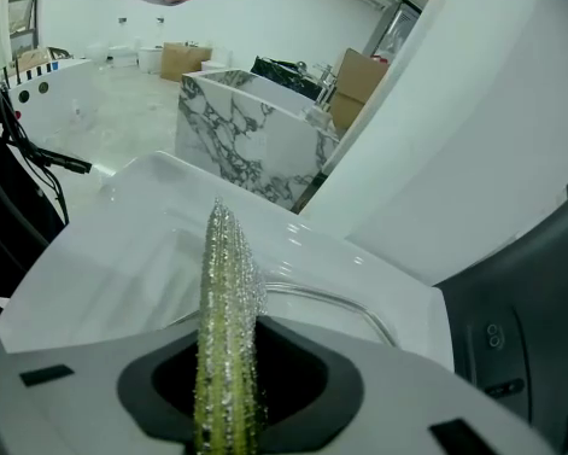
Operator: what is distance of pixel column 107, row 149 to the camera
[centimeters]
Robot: It's roughly 91.8 centimeters from the lens.
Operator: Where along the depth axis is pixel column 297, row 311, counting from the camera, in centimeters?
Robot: About 16.7 centimeters.
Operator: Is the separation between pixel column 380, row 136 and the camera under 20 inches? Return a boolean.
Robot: true
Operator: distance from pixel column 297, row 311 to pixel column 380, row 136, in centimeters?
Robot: Best guess: 29.1 centimeters.
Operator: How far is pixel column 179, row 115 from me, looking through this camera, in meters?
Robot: The camera is 0.417 meters from pixel column 179, row 115.
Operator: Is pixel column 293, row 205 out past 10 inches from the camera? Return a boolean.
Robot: true
